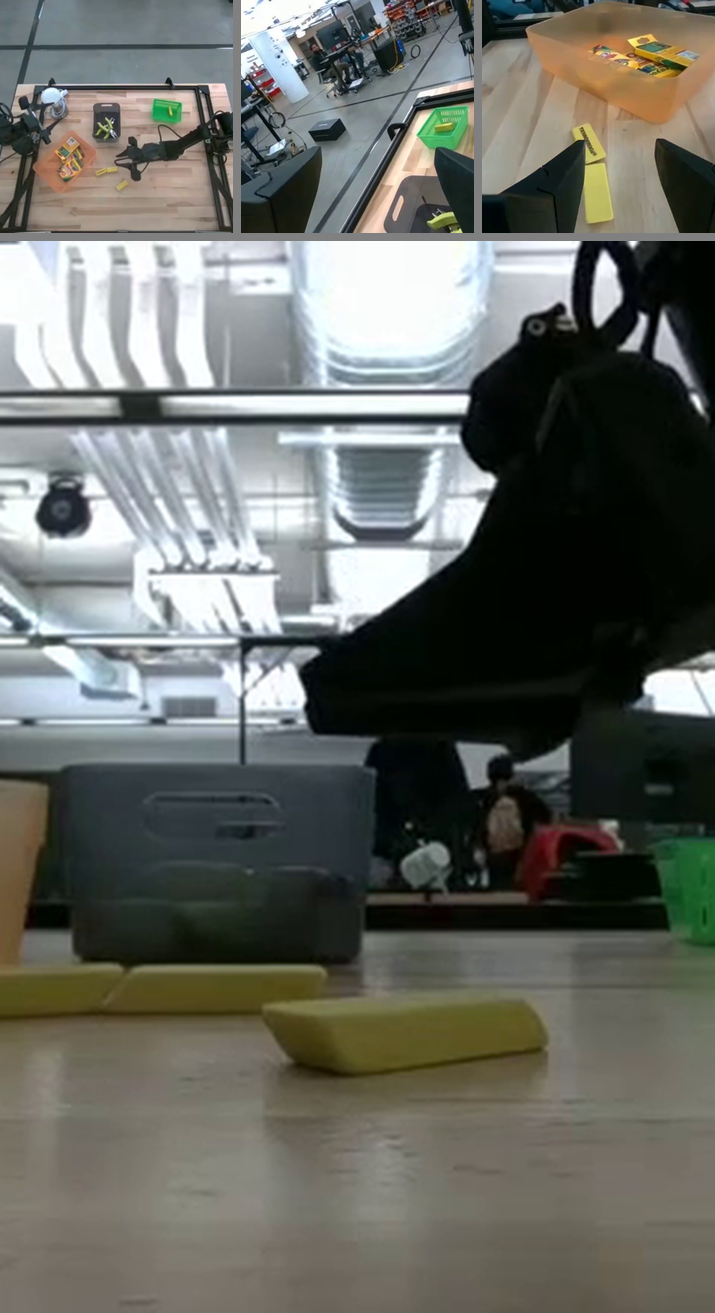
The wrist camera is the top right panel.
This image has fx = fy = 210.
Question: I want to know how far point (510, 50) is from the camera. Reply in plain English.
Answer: It's about 0.433 meters away.

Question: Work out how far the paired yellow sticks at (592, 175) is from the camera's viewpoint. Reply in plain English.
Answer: 0.187 meters, roughly.

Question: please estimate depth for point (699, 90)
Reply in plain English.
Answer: Somewhere near 0.278 meters.

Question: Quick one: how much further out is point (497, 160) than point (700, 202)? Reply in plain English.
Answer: 0.157 meters.

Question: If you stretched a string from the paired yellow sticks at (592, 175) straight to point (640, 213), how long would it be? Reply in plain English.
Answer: 0.050 meters or so.

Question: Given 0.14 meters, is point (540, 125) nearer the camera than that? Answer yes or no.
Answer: no

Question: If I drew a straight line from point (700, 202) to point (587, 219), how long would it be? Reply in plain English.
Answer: They're about 0.116 meters apart.

